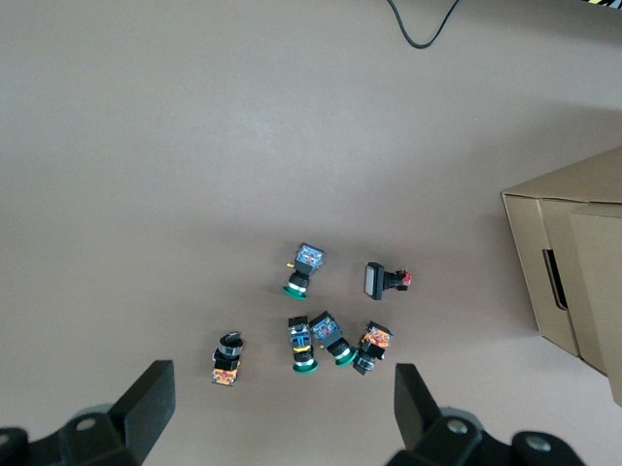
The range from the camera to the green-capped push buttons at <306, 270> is 53.7cm.
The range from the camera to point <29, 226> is 53.5cm.
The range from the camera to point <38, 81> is 50.7cm.
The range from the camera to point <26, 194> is 52.8cm.
